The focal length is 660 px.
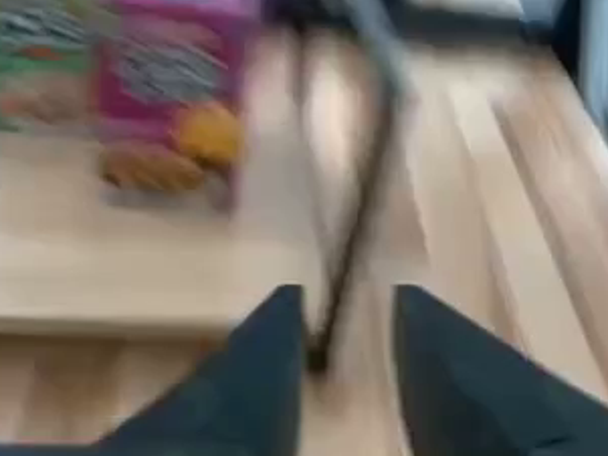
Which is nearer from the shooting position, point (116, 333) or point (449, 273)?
point (116, 333)

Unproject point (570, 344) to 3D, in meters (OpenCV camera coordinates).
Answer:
(0.160, 0.070, 0.396)

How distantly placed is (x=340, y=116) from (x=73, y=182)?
0.248 meters

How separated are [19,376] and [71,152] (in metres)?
0.136

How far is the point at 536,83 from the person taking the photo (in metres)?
0.638

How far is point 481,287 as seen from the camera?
16.55 inches

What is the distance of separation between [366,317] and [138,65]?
0.193m

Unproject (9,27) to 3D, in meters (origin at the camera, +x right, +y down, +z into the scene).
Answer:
(-0.158, -0.108, 0.343)

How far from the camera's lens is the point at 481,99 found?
600mm

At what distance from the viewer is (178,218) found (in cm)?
36.4

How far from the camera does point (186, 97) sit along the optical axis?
0.314m

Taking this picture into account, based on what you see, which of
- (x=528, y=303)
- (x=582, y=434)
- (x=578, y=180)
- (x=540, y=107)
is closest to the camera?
(x=582, y=434)

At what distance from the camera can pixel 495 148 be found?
54.2 centimetres

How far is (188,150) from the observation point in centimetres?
33.1

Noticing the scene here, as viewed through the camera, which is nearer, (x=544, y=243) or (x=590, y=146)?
(x=544, y=243)

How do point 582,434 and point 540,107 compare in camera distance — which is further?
point 540,107

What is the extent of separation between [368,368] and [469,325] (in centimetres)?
28.2

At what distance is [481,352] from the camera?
0.080 meters

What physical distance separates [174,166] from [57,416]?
0.135 meters

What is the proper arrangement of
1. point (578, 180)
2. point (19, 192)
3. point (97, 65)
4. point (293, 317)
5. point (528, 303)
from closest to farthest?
point (293, 317), point (97, 65), point (19, 192), point (528, 303), point (578, 180)

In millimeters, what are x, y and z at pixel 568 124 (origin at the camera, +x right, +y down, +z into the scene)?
(238, -94, 587)

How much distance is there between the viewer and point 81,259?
0.333m

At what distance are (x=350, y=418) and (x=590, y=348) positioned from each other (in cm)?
16.1
